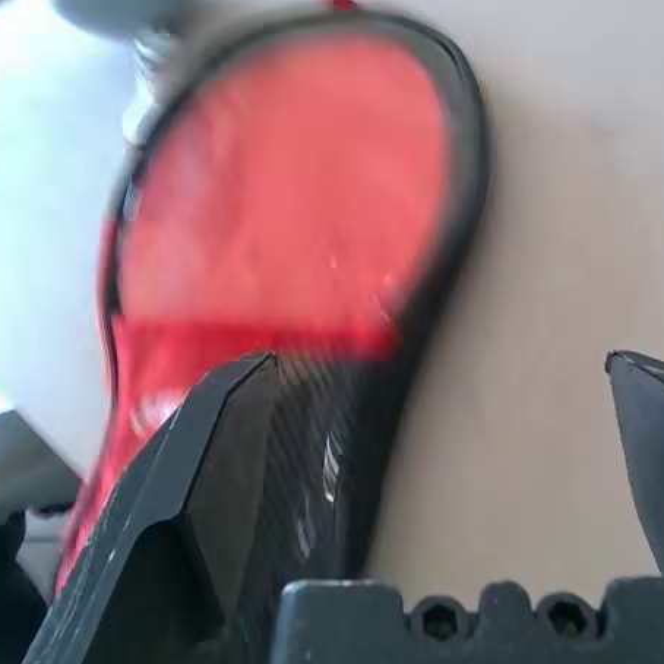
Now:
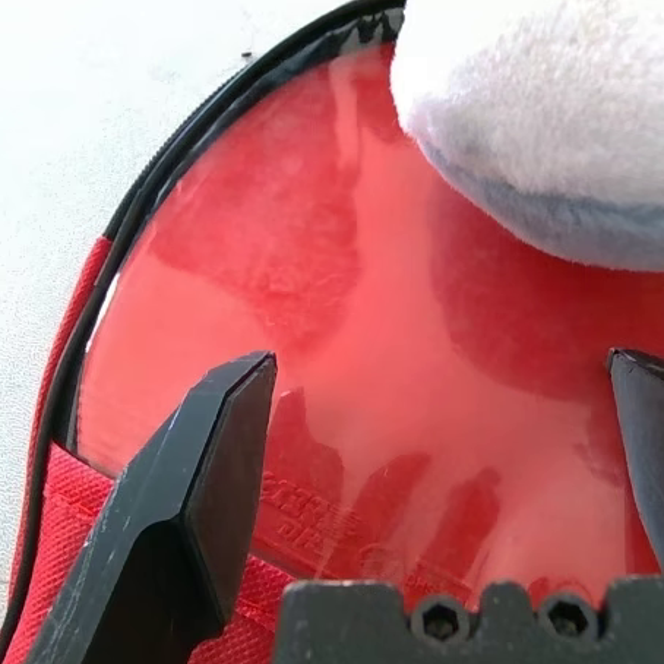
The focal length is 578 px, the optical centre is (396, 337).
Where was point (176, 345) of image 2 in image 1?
[179, 271]
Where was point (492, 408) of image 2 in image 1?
[347, 240]
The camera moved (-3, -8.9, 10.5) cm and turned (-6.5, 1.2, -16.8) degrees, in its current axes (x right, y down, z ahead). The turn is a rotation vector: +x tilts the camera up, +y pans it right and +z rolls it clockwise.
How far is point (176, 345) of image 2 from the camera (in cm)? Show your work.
In image 1: (179, 271)
Lens distortion: small
Without the rotation = (179, 271) rotated by (6.5, -1.2, 16.8) degrees = (199, 139)
Parallax in y = 139 - 345 = -206 px
Pixels from centre = 139 - 337 = -198 px
Depth = (focal length · move down - pixels from centre · move ahead) / parallax = (578 · (-8.9) - (-198) · 10.5) / (-206) = (-5144.2 - (-2079)) / (-206) = -3065.2 / (-206) = 14.9 cm
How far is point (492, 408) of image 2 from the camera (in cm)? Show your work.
In image 1: (347, 240)
Lens distortion: small
Without the rotation = (347, 240) rotated by (6.5, -1.2, 16.8) degrees = (374, 159)
Parallax in y = 159 - 408 = -249 px
Pixels from centre = 159 - 337 = -178 px
Depth = (focal length · move down - pixels from centre · move ahead) / parallax = (578 · (-8.9) - (-178) · 10.5) / (-249) = (-5144.2 - (-1869)) / (-249) = -3275.2 / (-249) = 13.2 cm
